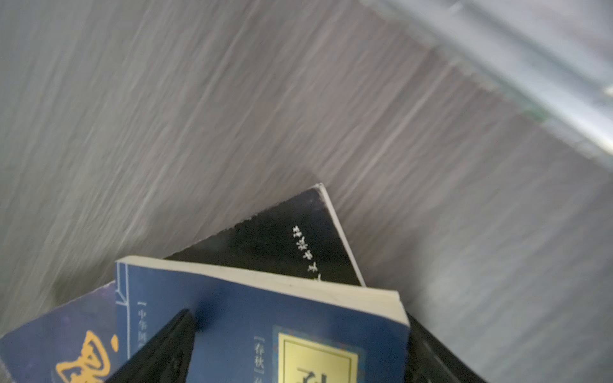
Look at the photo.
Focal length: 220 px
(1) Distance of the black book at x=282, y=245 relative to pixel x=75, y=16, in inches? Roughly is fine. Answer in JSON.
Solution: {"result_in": 7}
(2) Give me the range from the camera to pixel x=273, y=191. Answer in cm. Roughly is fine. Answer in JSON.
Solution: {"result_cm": 11}
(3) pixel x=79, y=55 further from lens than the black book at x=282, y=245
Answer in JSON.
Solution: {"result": true}
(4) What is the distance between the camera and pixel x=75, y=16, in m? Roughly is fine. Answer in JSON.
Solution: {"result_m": 0.13}
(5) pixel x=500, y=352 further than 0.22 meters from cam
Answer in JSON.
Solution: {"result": false}
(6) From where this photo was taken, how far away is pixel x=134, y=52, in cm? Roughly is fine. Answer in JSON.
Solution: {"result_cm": 12}
